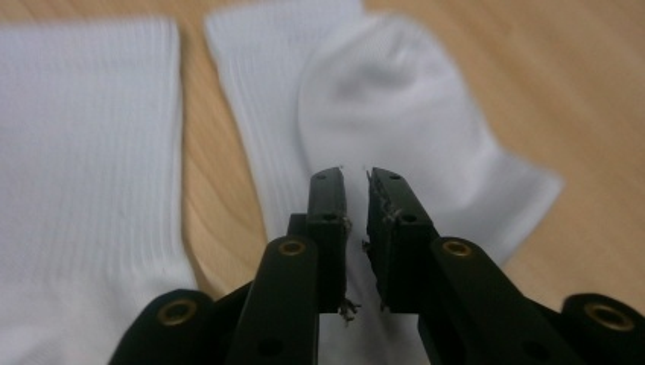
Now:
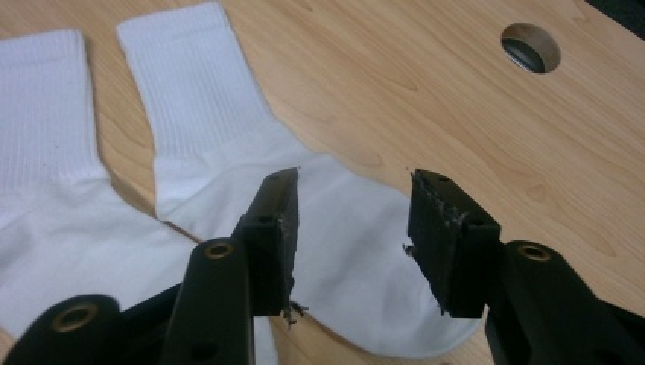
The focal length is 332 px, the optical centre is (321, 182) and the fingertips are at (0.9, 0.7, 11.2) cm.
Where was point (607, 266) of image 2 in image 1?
out of view
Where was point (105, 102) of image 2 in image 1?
[199, 143]
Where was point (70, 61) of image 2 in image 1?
[157, 67]
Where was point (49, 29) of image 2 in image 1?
[134, 12]
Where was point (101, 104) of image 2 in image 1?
[192, 145]
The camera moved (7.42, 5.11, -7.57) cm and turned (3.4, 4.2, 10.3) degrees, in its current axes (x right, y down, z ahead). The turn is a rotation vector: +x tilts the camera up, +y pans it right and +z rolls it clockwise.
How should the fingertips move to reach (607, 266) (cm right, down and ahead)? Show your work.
In image 1: out of view, so can't triangulate
Depth ≈ 20.6 cm
Right of the camera ≈ 17.9 cm
Down from the camera ≈ 5.3 cm
From the fingertips = (right, down, depth) - fingertips = (17.9, 5.3, 20.6) - (0.9, 0.7, 11.2) = (17.0, 4.6, 9.4) cm
Between the fingers? no
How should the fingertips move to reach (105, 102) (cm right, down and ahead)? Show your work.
In image 1: (199, 143)
Lens distortion: small
Corrected for the turn = (199, 143) rotated by (-3.4, -4.2, -10.3) degrees = (168, 187)
Shift in y = 187 - 102 = 85 px
Pixels from centre = 187 - 182 = 5 px
Depth = (focal length · move down - pixels from centre · move ahead) / shift = (332 · 5.11 - 5 · (-7.57)) / 85 = (1696.52 - (-37.85)) / 85 = 1734.37 / 85 = 20.4 cm
Right of the camera ≈ -13.4 cm
Down from the camera ≈ -5.0 cm
From the fingertips = (right, down, depth) - fingertips = (-13.4, -5.0, 20.4) - (0.9, 0.7, 11.2) = (-14.3, -5.7, 9.2) cm
Between the fingers? no
